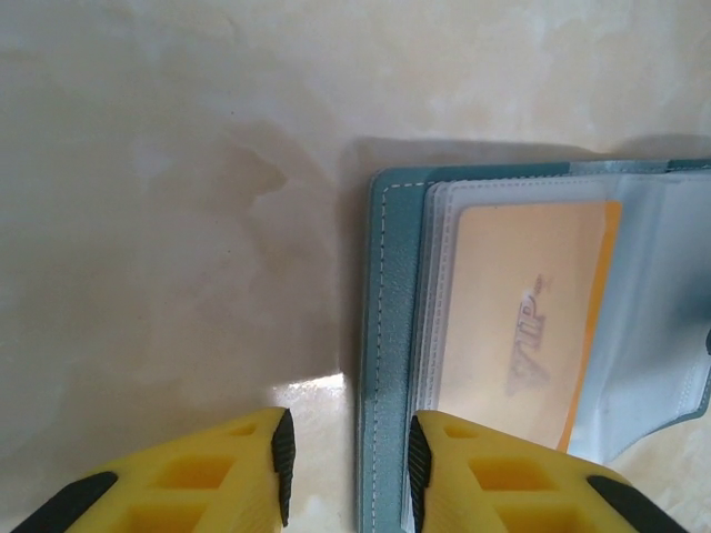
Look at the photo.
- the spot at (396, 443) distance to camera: 0.117 m
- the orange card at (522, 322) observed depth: 0.119 m
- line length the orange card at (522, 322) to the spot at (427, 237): 0.043 m
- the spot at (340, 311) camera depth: 0.103 m
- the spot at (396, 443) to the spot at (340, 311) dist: 0.042 m
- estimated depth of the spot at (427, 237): 0.097 m
